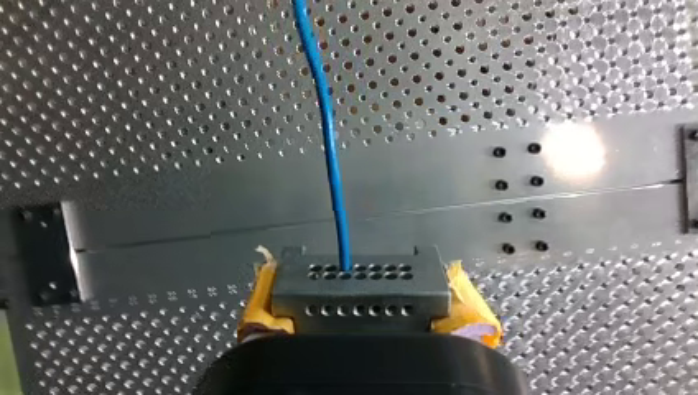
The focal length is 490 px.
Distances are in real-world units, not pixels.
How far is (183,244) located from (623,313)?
42.2 cm

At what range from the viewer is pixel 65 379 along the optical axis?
0.507m

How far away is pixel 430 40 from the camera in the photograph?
1.448 ft

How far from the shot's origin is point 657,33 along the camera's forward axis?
1.413 feet

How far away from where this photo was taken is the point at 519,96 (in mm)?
446

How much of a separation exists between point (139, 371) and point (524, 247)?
39.8 cm

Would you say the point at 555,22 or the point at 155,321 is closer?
the point at 555,22

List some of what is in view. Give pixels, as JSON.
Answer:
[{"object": "cable", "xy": [325, 124]}]

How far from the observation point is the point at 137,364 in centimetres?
50.0

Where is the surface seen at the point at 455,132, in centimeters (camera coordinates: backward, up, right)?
(-45.5, 7.2, 9.5)

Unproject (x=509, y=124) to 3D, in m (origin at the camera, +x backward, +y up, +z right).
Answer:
(-0.448, 0.079, 0.143)

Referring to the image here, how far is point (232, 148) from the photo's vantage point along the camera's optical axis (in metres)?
0.465

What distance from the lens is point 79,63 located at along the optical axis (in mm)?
460

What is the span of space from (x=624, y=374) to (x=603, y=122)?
0.239 metres

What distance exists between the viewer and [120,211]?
1.571 feet

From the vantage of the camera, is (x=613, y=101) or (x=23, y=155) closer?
(x=613, y=101)

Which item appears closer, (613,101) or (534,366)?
(613,101)

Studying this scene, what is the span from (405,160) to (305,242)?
4.84 inches
